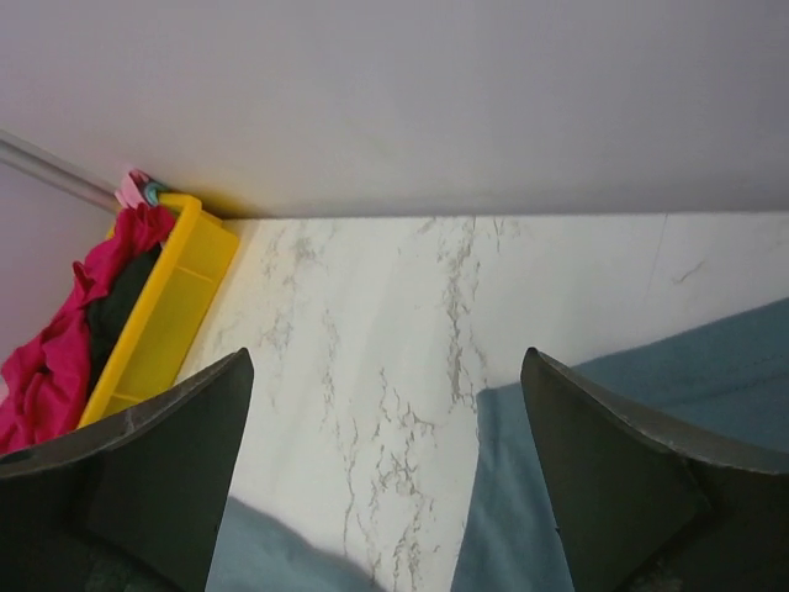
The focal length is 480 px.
Would a gripper nudging the yellow tray @ (x=146, y=358) straight to the image's vertical midline push it right or left? right
If the robot turned its wrist camera as little as possible so that the yellow tray @ (x=146, y=358) ended up dead centre, would it turn left or right? left
